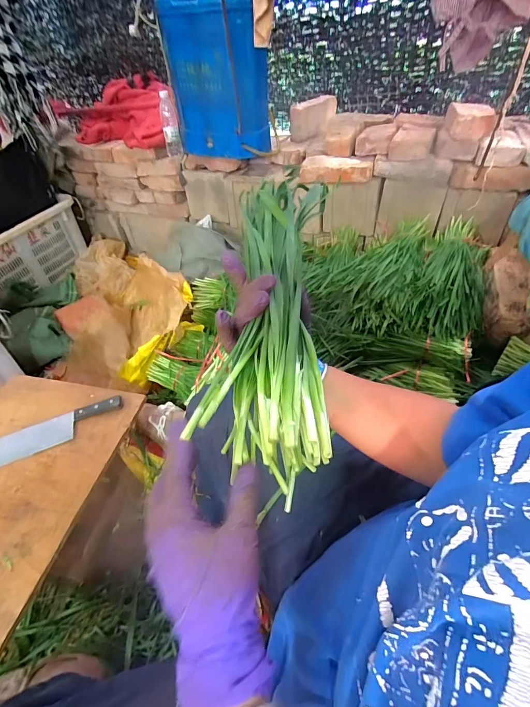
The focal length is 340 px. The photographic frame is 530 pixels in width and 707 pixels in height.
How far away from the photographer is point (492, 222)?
107.2 cm

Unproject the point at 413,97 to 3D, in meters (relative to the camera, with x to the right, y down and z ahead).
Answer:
(0.555, -0.961, 1.263)

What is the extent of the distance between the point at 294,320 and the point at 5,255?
1583 millimetres

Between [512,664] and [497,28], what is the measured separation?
1.08 m

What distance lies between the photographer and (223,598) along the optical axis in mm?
215

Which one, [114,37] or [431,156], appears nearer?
[431,156]

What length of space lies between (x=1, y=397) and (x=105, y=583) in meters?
0.48

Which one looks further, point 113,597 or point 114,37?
point 114,37

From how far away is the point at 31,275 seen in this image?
1.50 meters

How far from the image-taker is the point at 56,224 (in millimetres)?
1550

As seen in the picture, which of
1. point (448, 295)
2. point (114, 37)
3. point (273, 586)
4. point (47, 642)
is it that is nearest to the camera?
point (273, 586)

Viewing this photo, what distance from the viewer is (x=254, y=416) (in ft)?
1.02

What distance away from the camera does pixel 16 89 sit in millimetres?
1322

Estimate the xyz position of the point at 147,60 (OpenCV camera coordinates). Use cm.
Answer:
(-57.2, -142.8, 164.5)

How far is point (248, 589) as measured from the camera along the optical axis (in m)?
0.22

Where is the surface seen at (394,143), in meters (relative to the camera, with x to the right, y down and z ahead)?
(0.393, -0.640, 1.026)

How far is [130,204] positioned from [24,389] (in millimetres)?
1184

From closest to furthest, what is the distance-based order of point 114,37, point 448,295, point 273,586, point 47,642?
1. point 273,586
2. point 47,642
3. point 448,295
4. point 114,37

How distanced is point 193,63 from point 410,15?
2.425 feet

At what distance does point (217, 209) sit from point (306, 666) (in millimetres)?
1556

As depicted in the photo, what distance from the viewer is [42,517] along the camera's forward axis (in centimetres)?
58.9

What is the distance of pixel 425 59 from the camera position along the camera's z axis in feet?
3.79

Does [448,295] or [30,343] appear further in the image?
[30,343]
